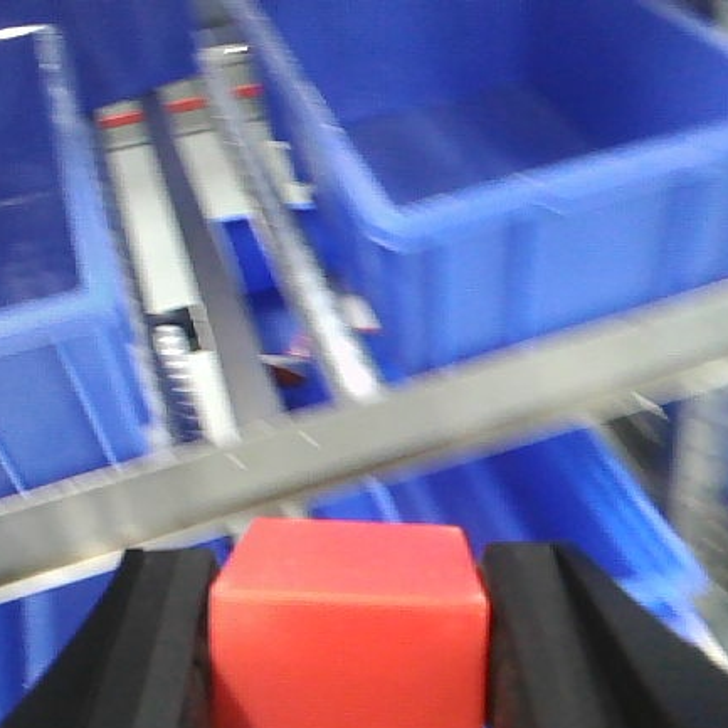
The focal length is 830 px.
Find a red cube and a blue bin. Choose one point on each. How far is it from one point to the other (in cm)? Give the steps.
Red cube: at (350, 622), depth ≈ 9.7 cm
Blue bin: at (543, 152), depth ≈ 85.0 cm
Gap in the image plane ≈ 32.8 cm
Depth gap = 85.0 − 9.7 = 75.3 cm
Straight-line distance = √(gap in the image plane² + depth gap²) = √(32.8² + 75.3²) = 82.1 cm
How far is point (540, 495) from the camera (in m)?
1.081
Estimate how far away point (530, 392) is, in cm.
71.0
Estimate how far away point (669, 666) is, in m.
0.080
